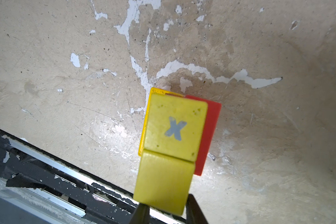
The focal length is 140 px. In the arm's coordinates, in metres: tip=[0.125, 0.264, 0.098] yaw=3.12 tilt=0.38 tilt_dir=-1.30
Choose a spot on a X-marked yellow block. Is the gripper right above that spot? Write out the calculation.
X-marked yellow block: at (175, 127)
Going straight down, the gripper lands at: (173, 156)
Gap right in the picture ≈ 0.007 m
Gap up in the picture ≈ 0.050 m
Picture right, in the arm's axes = (cos(yaw), sin(yaw)) = (cos(3.12), sin(3.12)) = (-1.000, 0.022)
Picture up, in the arm's axes = (-sin(yaw), cos(yaw)) = (-0.022, -1.000)
Move = gap right × picture right + gap up × picture up = 0.007 × (-1.000, 0.022) + 0.050 × (-0.022, -1.000) = (-0.008, -0.050) m
New position = tip + move = (0.125, 0.264) + (-0.008, -0.050) = (0.117, 0.214) m
Distance to move = √((-0.008)² + (-0.050)²) = 0.051 m
Lined up (within 0.02 m)? 0.051 ≥ 0.02, so no
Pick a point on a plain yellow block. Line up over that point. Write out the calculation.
Plain yellow block: at (163, 182)
Going straight down, the gripper lands at: (173, 156)
Gap right in the picture ≈ 0.001 m
Gap up in the picture ≈ 0.022 m (as if seen from straight overhead; perspective puts the point's pixel below the landing spot)
Picture right, in the arm's axes = (cos(yaw), sin(yaw)) = (cos(3.12), sin(3.12)) = (-1.000, 0.022)
Picture up, in the arm's axes = (-sin(yaw), cos(yaw)) = (-0.022, -1.000)
Move = gap right × picture right + gap up × picture up = 0.001 × (-1.000, 0.022) + 0.022 × (-0.022, -1.000) = (-0.001, -0.022) m
New position = tip + move = (0.125, 0.264) + (-0.001, -0.022) = (0.124, 0.242) m
Distance to move = √((-0.001)² + (-0.022)²) = 0.022 m
Lined up before the move (within 0.02 m)? 0.022 ≥ 0.02, so no
